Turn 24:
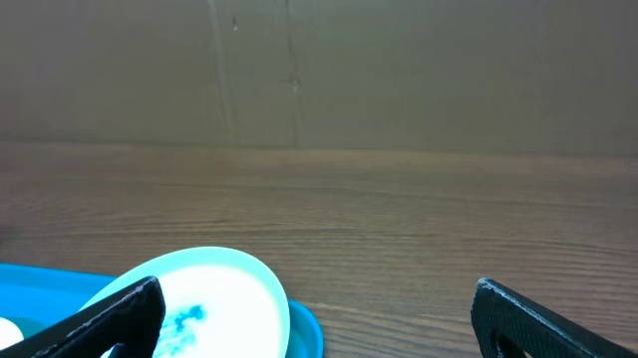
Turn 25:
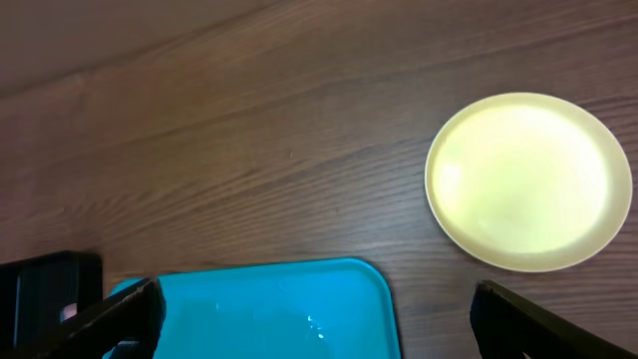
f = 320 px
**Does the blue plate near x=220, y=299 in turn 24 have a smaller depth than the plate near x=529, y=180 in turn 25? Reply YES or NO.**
YES.

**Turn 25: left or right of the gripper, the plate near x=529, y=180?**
Right.

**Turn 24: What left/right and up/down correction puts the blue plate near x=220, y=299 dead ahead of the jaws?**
Left: 0.087 m / down: 0.150 m.

